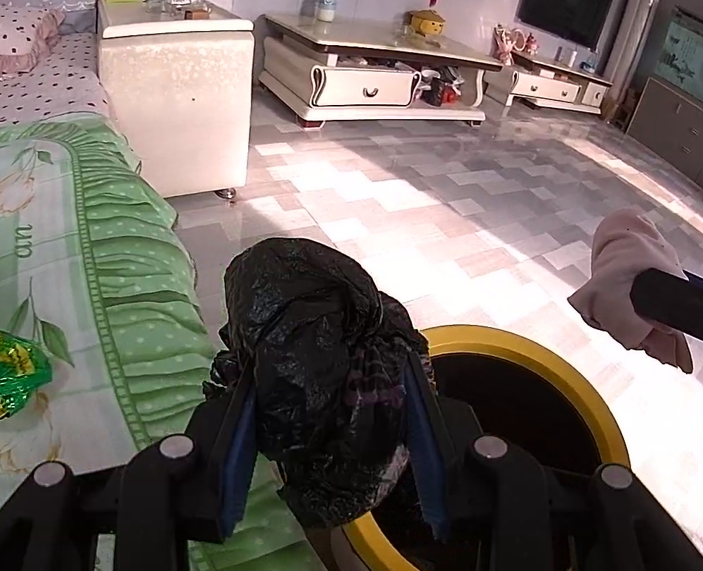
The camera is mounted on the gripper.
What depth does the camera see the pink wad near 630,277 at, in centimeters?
About 15cm from the camera.
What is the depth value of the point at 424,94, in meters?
The point at 424,94 sits about 2.37m away.
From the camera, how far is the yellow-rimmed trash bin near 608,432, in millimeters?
About 341mm from the camera.
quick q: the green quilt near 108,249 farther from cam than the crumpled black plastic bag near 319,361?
Yes.
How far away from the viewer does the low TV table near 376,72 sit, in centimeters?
Maybe 194cm.
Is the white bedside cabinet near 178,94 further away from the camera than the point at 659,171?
No.
